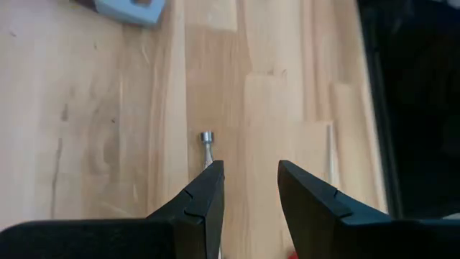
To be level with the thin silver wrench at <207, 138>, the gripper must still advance 57 mm.
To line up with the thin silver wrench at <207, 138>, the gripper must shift left.
